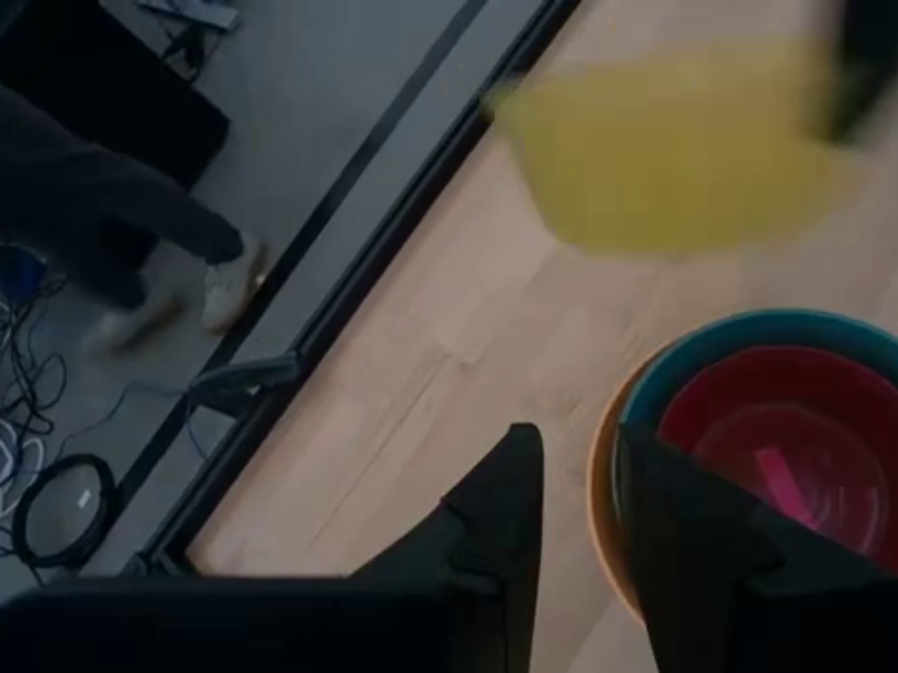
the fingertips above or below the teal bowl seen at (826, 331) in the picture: below
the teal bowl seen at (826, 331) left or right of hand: right
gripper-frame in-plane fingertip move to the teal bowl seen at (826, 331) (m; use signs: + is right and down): [0.128, 0.035]
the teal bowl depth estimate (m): 0.286
